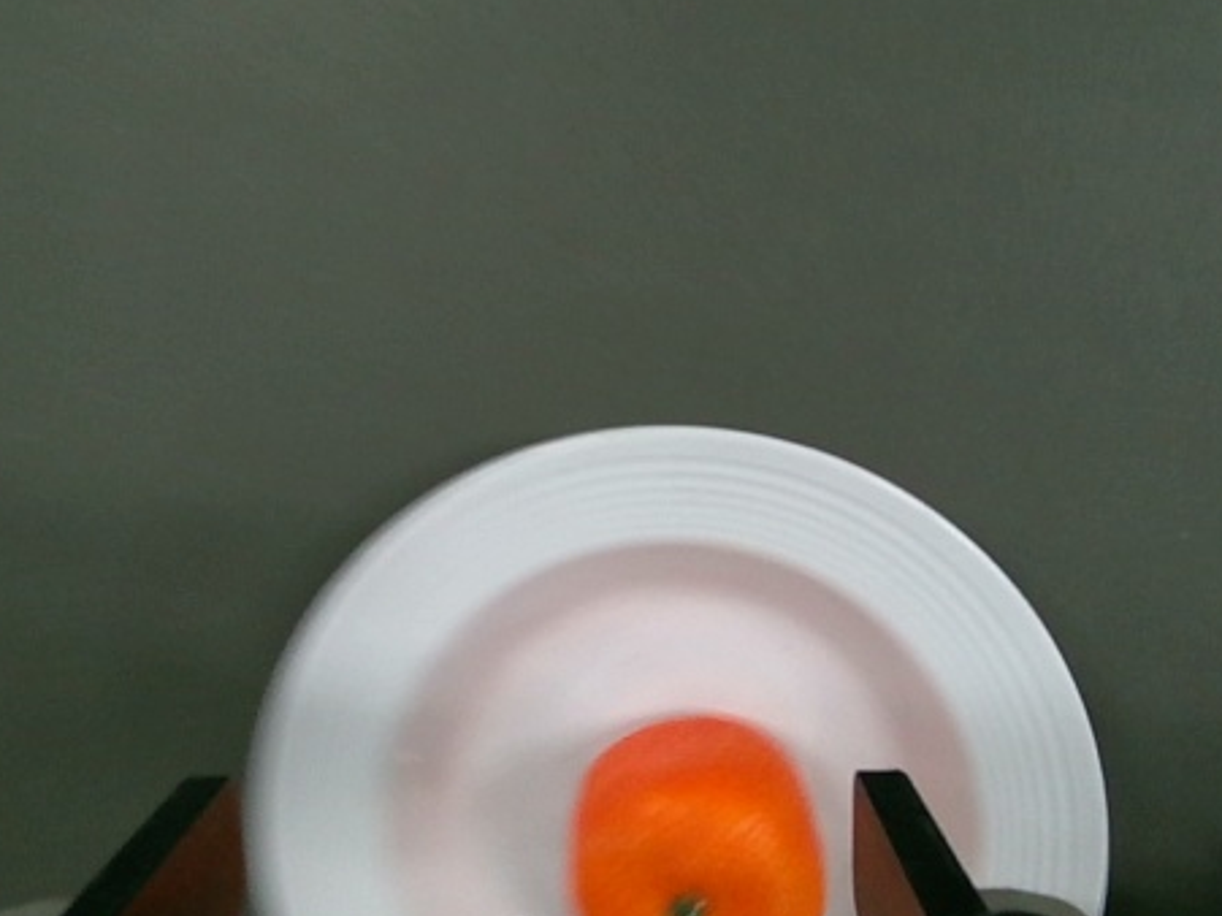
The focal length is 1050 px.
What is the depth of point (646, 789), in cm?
26.7
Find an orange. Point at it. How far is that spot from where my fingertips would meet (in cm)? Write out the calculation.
Where the fingertips would meet: at (551, 841), depth ≈ 16.4 cm
Orange: at (694, 857), depth ≈ 25.3 cm
Forward = object depth − fingertip depth = 25.3 − 16.4 = 8.9 cm
Right of the fingertips ≈ 2.9 cm
Down from the fingertips ≈ 3.7 cm
Distance = √(forward² + right² + down²) = √(8.9² + 2.9² + 3.7²) = 10.1 cm
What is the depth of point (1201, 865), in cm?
30.1
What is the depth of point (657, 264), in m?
0.294
